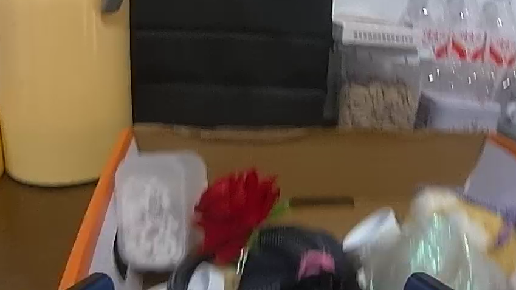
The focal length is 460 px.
For the red fabric flower at (237, 204), the width is 34 mm.
At full length, the red fabric flower at (237, 204) measures close to 52 mm.
The camera sees the red fabric flower at (237, 204) at a depth of 241 mm.
